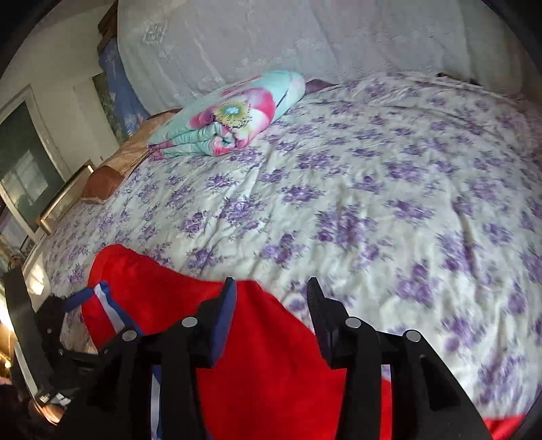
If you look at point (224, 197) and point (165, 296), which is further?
point (224, 197)

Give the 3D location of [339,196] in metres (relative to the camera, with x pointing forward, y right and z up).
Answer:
(0.281, 0.095, 0.048)

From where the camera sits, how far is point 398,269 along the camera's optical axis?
18.4 cm

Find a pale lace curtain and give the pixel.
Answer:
(271, 37)

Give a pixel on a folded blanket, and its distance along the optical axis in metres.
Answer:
(230, 118), 0.406 metres

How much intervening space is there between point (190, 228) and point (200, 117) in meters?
0.30

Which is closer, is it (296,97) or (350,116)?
(350,116)

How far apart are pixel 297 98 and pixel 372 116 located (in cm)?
27.0

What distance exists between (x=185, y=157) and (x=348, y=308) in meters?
0.55

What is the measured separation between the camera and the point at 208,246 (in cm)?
28.3

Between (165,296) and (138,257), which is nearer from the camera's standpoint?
(165,296)

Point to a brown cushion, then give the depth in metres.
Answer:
(102, 183), 0.569 metres

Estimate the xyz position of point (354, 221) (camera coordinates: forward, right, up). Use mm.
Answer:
(244, 101, 11)

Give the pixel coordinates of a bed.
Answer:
[373,190]

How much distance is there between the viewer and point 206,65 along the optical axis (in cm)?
64.6

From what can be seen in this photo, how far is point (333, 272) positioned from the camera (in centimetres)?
20.9

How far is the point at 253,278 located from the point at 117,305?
0.19 meters

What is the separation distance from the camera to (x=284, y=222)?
10.99 inches

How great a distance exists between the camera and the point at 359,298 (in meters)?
0.18

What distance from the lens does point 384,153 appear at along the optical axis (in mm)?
327

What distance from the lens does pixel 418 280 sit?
169 mm
